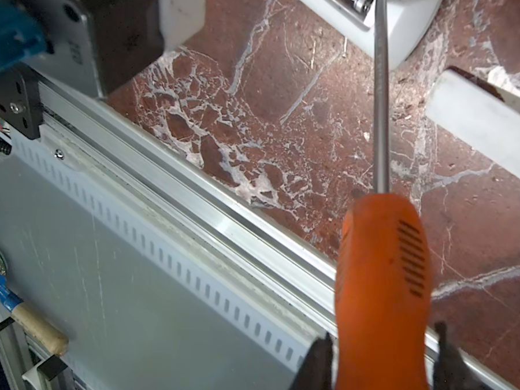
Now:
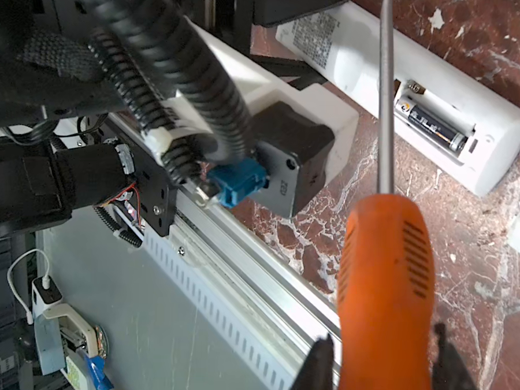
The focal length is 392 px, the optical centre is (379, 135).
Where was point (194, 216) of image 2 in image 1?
[67, 114]
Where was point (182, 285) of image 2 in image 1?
[70, 191]
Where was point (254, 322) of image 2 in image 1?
[158, 223]
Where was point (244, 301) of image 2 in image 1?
[143, 202]
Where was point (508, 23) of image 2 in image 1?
out of view
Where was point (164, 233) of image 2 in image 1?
[34, 135]
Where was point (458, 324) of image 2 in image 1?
hidden
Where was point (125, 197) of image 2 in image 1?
out of view
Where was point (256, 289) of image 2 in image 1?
[154, 189]
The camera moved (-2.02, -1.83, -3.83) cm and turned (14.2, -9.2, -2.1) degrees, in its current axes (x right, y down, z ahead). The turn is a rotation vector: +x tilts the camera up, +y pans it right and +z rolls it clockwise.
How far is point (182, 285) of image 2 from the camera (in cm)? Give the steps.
Same point in image 1: (70, 191)
Lens distortion: small, but non-square pixels can throw off triangulation
Depth by eye ≈ 44.1 cm
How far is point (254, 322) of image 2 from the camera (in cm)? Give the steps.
Same point in image 1: (158, 223)
Lens distortion: small, but non-square pixels can throw off triangulation
Depth by eye ≈ 36.9 cm
